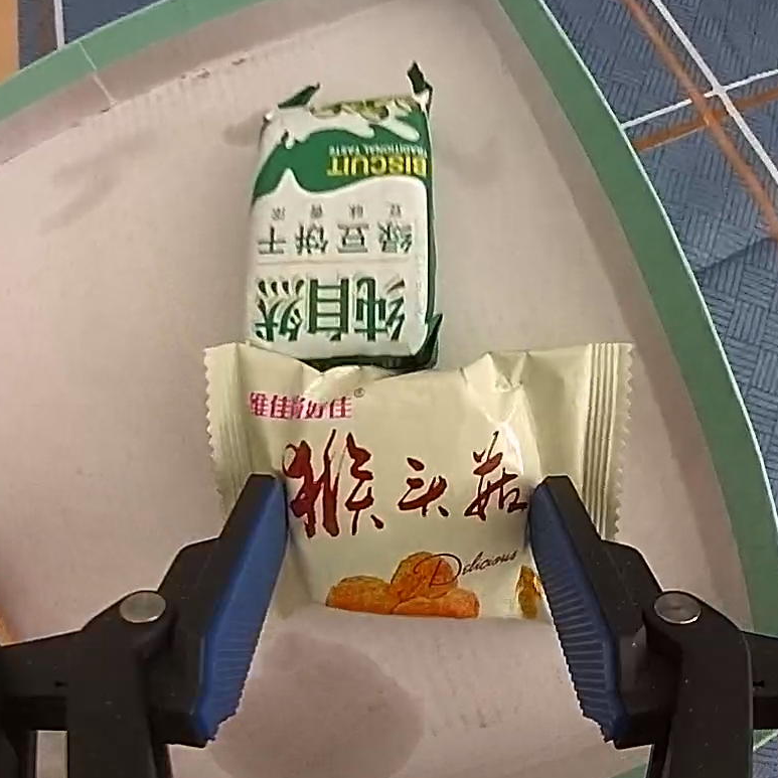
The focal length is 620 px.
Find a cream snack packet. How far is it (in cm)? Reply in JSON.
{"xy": [410, 473], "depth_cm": 11.6}
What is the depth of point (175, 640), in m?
0.071
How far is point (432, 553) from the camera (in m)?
0.113
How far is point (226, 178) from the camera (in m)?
0.165
